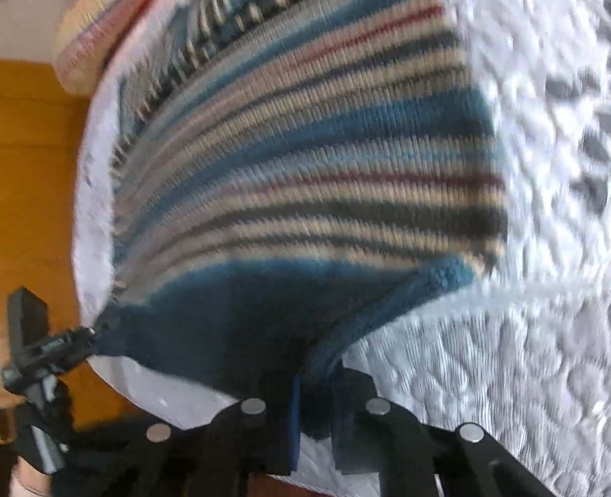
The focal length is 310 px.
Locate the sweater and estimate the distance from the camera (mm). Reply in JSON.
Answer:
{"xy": [308, 196], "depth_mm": 213}

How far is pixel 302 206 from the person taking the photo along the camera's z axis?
8.50 inches

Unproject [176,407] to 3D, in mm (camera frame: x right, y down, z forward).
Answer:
(-176, 208, 340)

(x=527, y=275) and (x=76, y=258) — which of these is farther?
(x=76, y=258)

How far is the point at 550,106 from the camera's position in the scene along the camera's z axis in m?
0.130

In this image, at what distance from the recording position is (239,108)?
10.79 inches

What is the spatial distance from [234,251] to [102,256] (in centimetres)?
51.2

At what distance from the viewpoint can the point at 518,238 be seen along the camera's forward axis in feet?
0.476

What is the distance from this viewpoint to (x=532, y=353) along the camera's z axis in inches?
5.54

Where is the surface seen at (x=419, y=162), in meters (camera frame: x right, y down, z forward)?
(0.068, -0.053, 0.169)

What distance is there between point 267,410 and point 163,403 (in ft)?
1.322

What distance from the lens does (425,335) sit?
0.597 feet

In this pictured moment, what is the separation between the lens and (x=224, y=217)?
0.861 feet

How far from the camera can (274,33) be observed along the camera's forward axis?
244 mm

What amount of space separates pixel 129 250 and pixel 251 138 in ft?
1.053

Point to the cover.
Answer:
(585, 336)

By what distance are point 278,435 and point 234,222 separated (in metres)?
0.210

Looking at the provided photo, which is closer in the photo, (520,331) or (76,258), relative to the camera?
(520,331)

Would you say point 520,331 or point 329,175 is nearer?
point 520,331
